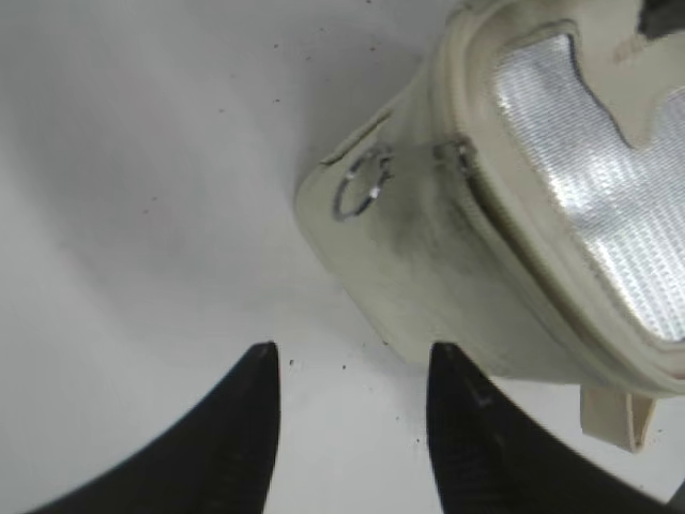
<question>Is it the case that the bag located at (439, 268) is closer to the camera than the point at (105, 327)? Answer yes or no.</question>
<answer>Yes.</answer>
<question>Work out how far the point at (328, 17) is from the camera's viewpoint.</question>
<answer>The distance from the camera to the point at (328, 17) is 0.310 m.</answer>
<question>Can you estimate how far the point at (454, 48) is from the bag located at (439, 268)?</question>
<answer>The 3D distance between the bag located at (439, 268) and the point at (454, 48) comes to 0.073 m.</answer>
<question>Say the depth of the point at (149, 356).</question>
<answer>The point at (149, 356) sits 0.243 m from the camera.</answer>
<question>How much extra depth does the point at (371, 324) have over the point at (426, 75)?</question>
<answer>The point at (371, 324) is more remote from the camera than the point at (426, 75) by 0.126 m.</answer>
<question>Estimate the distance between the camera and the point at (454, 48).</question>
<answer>The z-distance from the camera to the point at (454, 48) is 0.153 m.</answer>
